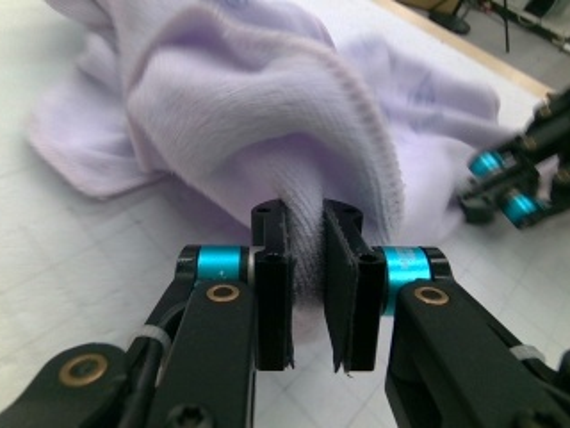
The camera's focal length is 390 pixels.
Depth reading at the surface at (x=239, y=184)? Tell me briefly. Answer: 4.8 in.
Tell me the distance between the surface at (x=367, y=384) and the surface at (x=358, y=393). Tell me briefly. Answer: Roughly 0.2 in in a straight line.
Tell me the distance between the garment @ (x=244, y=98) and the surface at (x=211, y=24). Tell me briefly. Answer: About 1.7 in.
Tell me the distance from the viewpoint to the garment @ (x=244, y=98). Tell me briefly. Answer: 4.0 in from the camera.
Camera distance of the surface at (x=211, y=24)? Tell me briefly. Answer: 5.0 in from the camera.
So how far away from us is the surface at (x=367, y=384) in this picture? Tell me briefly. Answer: Maybe 6.0 in.
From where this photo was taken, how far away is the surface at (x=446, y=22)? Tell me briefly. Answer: Approximately 95.1 in.
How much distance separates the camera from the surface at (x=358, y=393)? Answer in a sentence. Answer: Its depth is about 5.9 in.
